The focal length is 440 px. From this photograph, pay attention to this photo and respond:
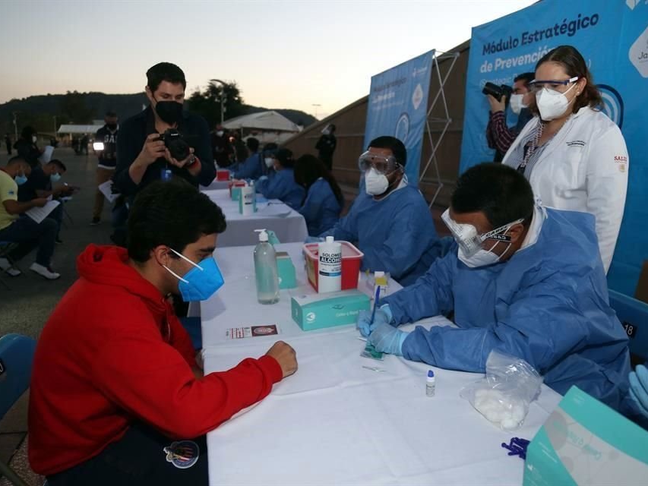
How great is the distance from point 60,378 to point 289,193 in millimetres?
4460

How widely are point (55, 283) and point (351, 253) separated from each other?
11.8 feet

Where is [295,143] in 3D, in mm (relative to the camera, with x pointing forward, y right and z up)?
(17731, -1166, 4054)

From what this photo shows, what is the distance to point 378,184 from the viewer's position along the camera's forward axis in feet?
8.29

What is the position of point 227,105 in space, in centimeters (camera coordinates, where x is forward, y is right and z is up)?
(3835, -846, 1210)

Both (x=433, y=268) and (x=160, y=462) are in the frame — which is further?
(x=433, y=268)

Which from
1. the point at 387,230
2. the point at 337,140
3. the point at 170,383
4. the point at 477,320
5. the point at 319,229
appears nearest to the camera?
the point at 170,383

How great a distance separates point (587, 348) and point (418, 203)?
1222 millimetres

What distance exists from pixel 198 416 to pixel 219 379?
0.37 feet

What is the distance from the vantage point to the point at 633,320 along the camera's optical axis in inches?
64.3

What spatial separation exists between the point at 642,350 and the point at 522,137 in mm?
1377

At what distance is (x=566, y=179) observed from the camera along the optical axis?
217cm

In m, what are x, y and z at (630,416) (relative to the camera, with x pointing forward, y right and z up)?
(1.27, 0.89, -0.50)

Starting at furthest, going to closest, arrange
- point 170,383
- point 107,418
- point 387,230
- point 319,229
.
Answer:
point 319,229
point 387,230
point 107,418
point 170,383

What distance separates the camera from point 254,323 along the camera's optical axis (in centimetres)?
158

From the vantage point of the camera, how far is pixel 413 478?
87 centimetres

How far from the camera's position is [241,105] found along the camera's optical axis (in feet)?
132

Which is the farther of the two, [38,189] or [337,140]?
[337,140]

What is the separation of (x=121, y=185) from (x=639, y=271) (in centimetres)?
328

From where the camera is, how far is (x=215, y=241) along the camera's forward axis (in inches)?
53.5

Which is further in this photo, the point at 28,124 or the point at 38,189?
the point at 28,124

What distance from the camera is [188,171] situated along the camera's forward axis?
2.51 m

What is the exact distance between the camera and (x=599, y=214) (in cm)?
207
